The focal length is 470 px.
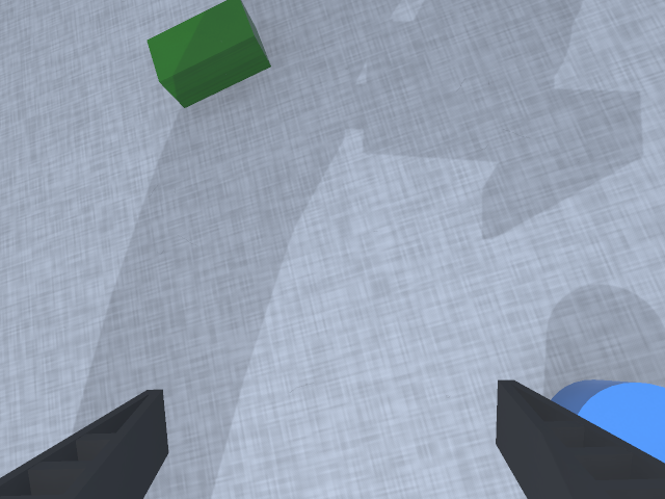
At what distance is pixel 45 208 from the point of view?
254 millimetres

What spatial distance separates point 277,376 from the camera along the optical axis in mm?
204

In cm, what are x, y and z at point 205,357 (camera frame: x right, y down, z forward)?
(-5.8, 4.9, 21.3)

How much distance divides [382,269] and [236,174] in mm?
88

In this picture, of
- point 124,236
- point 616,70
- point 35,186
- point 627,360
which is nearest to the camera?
point 627,360

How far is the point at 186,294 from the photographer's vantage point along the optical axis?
223mm

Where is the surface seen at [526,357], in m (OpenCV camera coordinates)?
(0.076, 0.042, 0.185)

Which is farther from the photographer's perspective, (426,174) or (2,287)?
(2,287)

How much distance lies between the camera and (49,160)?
0.26m

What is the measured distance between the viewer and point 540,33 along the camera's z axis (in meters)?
0.22

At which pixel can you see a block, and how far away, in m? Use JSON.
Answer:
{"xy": [208, 53], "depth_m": 0.225}

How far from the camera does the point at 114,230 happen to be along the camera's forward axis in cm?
24.1

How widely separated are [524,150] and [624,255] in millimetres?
59

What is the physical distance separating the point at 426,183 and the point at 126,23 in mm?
202

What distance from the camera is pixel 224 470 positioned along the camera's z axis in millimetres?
199

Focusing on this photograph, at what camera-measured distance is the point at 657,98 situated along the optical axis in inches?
7.81

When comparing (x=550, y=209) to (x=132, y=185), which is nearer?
(x=550, y=209)

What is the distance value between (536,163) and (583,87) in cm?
4.1
